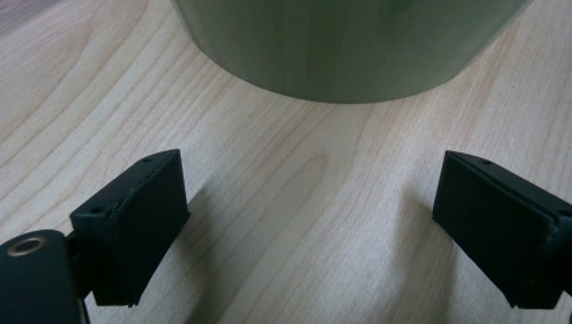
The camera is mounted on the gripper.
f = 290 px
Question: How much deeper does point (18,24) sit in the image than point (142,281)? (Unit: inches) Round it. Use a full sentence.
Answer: The depth gap between point (142,281) and the farther point (18,24) is 3 inches.

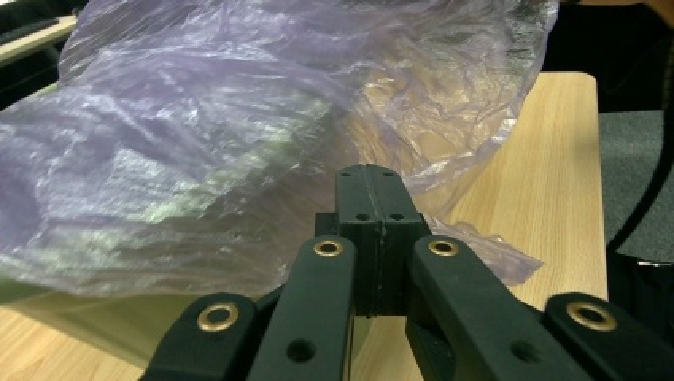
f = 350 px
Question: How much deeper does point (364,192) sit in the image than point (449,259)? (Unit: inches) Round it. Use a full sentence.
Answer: The depth gap between point (449,259) and the farther point (364,192) is 1 inch.

